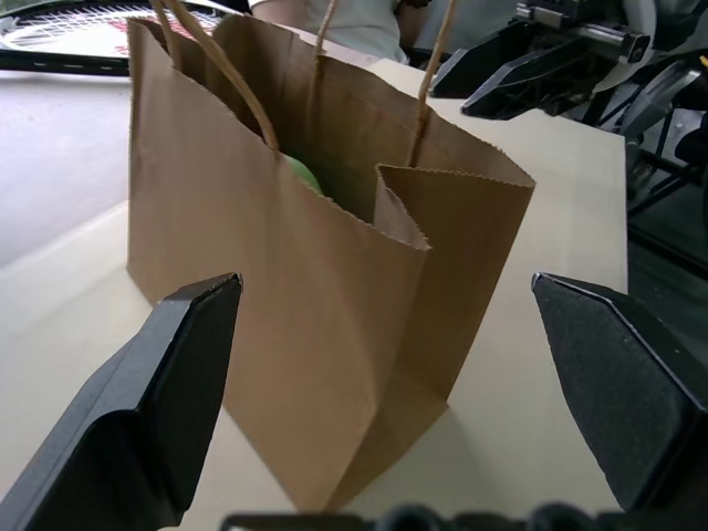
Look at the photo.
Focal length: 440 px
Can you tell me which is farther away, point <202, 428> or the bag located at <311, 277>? The bag located at <311, 277>.
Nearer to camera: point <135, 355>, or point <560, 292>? Point <135, 355>.
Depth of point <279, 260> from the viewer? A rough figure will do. ~159 mm.
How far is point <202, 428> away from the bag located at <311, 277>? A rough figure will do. ~77 mm.
